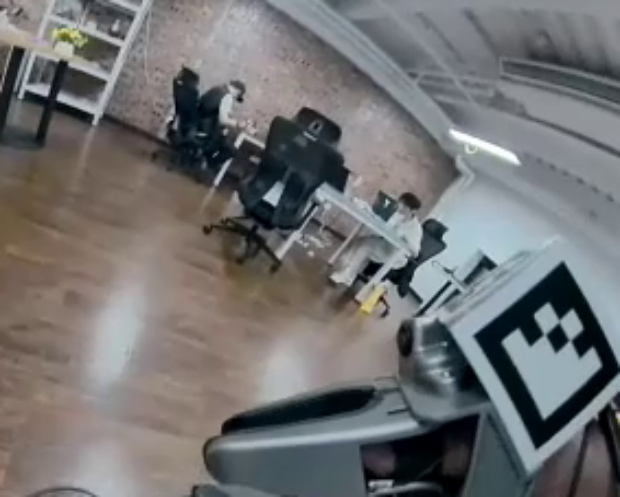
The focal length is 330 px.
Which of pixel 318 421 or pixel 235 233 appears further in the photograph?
pixel 235 233

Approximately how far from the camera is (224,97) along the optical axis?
3.468 meters

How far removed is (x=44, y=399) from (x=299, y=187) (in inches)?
79.15

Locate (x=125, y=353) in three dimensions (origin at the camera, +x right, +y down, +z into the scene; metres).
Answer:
(-0.640, 0.365, 0.999)

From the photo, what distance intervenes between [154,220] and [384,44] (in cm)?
414.2

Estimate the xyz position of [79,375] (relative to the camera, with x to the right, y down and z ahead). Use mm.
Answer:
(-693, 380, 791)

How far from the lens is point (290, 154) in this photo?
2.210 m

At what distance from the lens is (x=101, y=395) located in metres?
0.790

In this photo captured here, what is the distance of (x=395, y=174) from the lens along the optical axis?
6.041 m

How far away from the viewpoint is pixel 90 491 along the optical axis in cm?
53.6

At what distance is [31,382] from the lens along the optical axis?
651mm

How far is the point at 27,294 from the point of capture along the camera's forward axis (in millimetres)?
883

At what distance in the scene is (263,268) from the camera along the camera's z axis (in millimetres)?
2623

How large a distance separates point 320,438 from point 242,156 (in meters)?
4.295

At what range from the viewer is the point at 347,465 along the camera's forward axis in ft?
0.389

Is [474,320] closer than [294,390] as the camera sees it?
Yes

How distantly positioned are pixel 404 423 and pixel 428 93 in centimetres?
593.4

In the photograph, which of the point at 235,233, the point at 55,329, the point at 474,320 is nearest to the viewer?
the point at 474,320

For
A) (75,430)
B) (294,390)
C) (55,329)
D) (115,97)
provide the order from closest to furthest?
(75,430)
(55,329)
(294,390)
(115,97)

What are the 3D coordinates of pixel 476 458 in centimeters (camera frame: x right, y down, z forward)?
(6.7, 7.2, 11.0)

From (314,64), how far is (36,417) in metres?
5.152

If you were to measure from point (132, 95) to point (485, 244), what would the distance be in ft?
19.000

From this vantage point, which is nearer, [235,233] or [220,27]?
[235,233]
